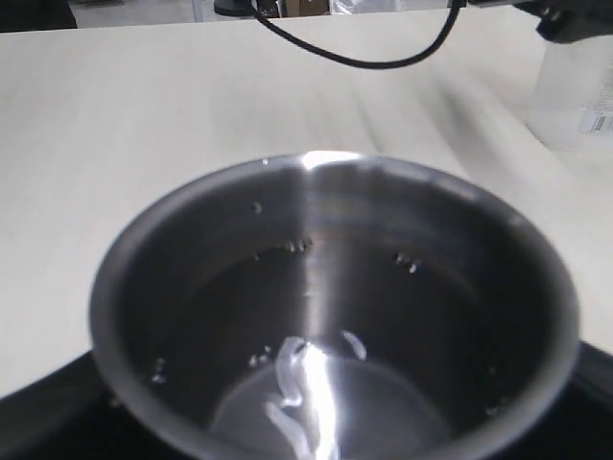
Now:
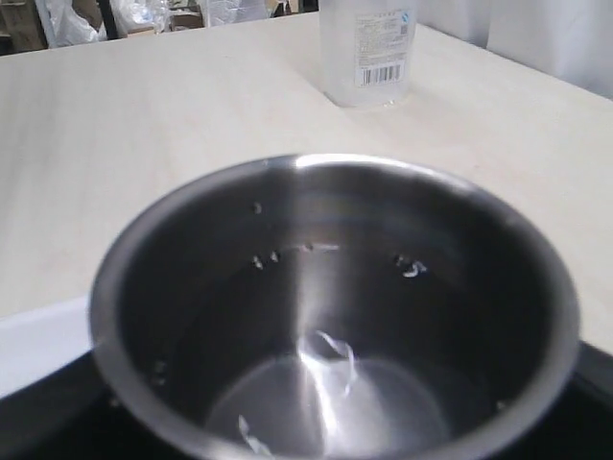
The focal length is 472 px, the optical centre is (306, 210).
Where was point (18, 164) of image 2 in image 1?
[208, 172]
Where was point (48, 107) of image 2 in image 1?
[227, 101]
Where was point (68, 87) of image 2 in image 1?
[244, 79]
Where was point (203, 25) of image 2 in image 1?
out of view
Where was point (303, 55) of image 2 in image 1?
[492, 67]
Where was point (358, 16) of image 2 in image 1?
[611, 58]
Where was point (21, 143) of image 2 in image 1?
[207, 144]
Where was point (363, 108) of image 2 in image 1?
[579, 157]
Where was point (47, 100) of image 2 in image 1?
[225, 92]
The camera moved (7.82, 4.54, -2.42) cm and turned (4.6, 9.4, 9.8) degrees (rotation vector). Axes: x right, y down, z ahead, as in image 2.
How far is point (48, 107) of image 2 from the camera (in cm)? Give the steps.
Match in image 1: (227, 101)
Lens distortion: small
Corrected for the turn = (227, 101) rotated by (-4.6, -9.4, -9.8) degrees = (131, 158)
Parallax in x = 131 − 48 = 83 px
Pixels from centre = 131 − 306 = -175 px
Depth = (focal length × move right − pixels from centre × move ahead) ÷ parallax = (472 × 7.82 − (-175) × (-2.42)) ÷ 83 = (3691.04 − 423.5) ÷ 83 = 3267.54 ÷ 83 = 39.4 cm
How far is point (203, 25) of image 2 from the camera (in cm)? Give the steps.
Match in image 1: out of view, so can't triangulate
Depth ≈ 303.7 cm
